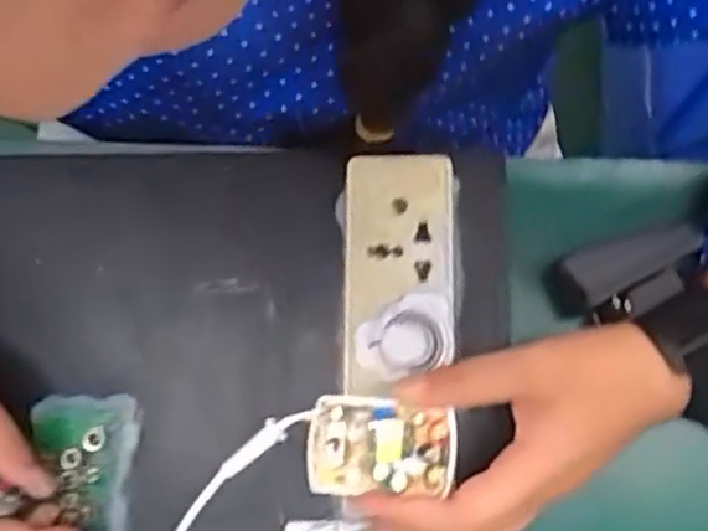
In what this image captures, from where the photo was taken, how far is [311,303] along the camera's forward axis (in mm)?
422

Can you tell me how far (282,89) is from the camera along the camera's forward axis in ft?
1.245

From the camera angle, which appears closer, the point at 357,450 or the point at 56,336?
the point at 357,450

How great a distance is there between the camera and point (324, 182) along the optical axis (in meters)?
0.431

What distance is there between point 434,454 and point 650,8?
19.4cm

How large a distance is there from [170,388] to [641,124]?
2.327 feet

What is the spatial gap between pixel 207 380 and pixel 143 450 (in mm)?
47

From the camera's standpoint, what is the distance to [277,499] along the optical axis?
15.84 inches

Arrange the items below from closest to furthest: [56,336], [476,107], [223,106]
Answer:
[223,106] < [56,336] < [476,107]

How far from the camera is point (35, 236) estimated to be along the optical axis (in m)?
0.443

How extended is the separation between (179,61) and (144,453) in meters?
0.193

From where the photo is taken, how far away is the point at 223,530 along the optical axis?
0.402m

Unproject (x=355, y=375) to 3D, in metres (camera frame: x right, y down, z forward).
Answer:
(0.001, 0.050, 0.375)

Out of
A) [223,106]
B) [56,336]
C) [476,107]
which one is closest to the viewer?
[223,106]

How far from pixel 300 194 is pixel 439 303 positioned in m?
0.102

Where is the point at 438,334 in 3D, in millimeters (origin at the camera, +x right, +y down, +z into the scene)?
(39, 32, 375)

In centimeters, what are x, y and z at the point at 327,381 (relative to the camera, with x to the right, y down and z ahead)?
(-1.3, 5.8, 41.2)

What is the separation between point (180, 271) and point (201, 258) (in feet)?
0.041

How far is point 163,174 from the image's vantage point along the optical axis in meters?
0.448

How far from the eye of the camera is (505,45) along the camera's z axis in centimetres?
33.7

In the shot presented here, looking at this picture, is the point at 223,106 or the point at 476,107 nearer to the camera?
the point at 223,106

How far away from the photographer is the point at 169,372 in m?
0.420

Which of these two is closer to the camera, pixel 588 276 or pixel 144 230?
pixel 588 276
